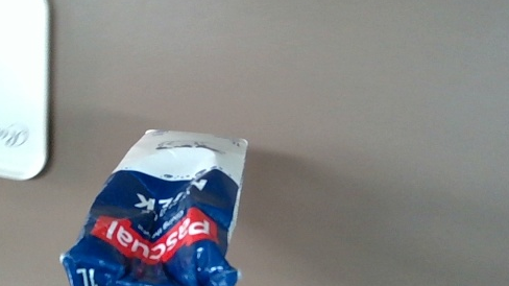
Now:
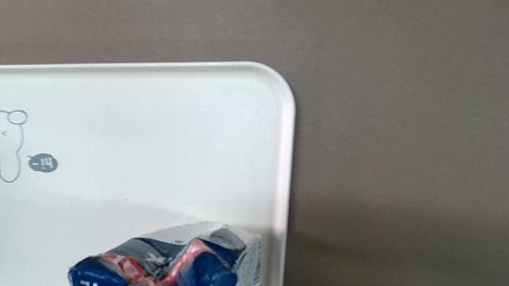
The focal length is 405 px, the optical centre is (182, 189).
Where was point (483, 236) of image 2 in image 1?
[163, 103]
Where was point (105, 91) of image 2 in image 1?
out of view
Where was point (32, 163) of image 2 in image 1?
out of view
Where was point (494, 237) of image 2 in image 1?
[169, 104]
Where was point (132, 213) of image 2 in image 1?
out of view
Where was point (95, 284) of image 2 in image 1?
moved
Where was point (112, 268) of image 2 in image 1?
moved
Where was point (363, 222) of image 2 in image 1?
[96, 91]
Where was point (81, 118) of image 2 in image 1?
out of view
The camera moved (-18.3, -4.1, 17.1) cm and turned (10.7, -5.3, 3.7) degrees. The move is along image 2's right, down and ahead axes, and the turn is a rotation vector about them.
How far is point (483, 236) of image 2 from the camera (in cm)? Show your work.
Same point in image 1: (163, 103)
Lens distortion: small
With the camera's turn undone = (163, 103) rotated by (-10.7, 5.3, -3.7) degrees = (198, 180)
Shift in x = 198 − 483 = -285 px
Pixels from centre = 198 − 182 = 16 px
Depth = (focal length × move right − pixels from centre × move ahead) ÷ shift = (405 × (-18.3) − 16 × 17.1) ÷ (-285) = (-7411.5 − 273.6) ÷ (-285) = -7685.1 ÷ (-285) = 27.0 cm
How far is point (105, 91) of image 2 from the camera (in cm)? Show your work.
Same point in image 1: out of view, so can't triangulate
Depth ≈ 31.5 cm
